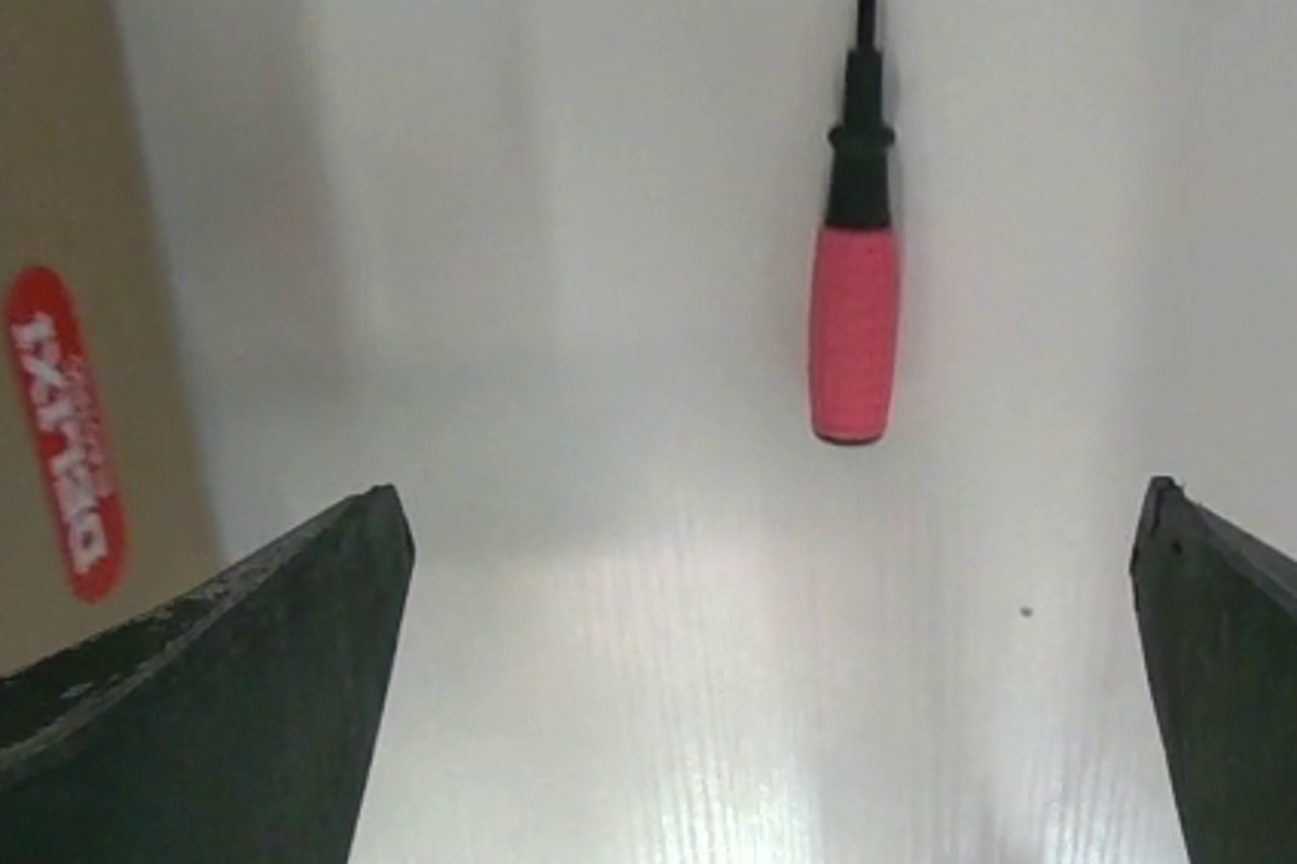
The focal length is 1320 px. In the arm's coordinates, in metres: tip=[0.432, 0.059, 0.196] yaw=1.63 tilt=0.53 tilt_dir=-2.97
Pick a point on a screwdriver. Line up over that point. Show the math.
Screwdriver: at (856, 242)
Spot straight below the gripper: (820, 165)
Error right in the picture: about 0.009 m
Error up in the picture: about -0.017 m
Picture right, in the arm's axes = (cos(yaw), sin(yaw)) = (cos(1.63), sin(1.63)) = (-0.059, 0.998)
Picture up, in the arm's axes = (-sin(yaw), cos(yaw)) = (-0.998, -0.059)
Move = error right * picture right + error up * picture up = 0.009 * (-0.059, 0.998) + (-0.017) * (-0.998, -0.059) = (0.016, 0.010) m
Goal = tip + move = (0.432, 0.059) + (0.016, 0.010) = (0.448, 0.069) m
Distance to move = sqrt(0.016^2 + 0.010^2) = 0.019 m
Lined up before the move (within 0.02 m)? 0.019 < 0.02, so yes
